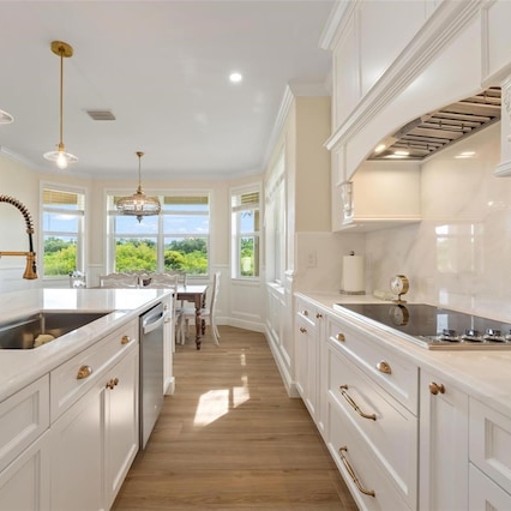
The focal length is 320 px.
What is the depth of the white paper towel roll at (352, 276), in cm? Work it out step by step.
Endpoints: (353, 254), (352, 294)
Actual size ≈ 30.3 cm
Size in pixels = √((353 − 352)² + (294 − 254)²) = 40 px
Depth = focal length × actual size / size in pixels = 320 × 30.3 / 40 = 242.4 cm
